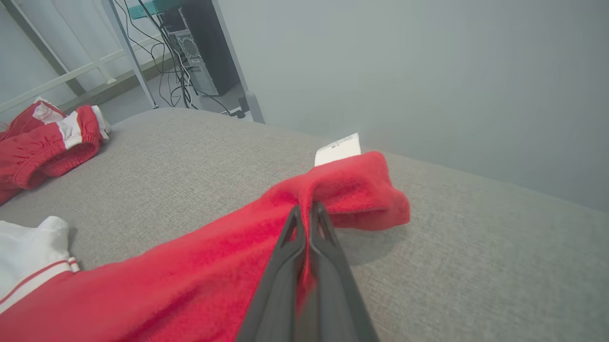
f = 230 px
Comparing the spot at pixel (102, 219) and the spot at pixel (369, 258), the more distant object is the spot at pixel (102, 219).
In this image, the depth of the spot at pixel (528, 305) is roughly 10.7 cm.
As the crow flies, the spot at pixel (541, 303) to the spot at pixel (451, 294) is 4.0 cm.
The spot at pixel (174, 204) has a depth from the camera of 21.8 cm.
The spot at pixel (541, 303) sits 10.7 cm from the camera.
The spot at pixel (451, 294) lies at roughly 11.8 cm from the camera.
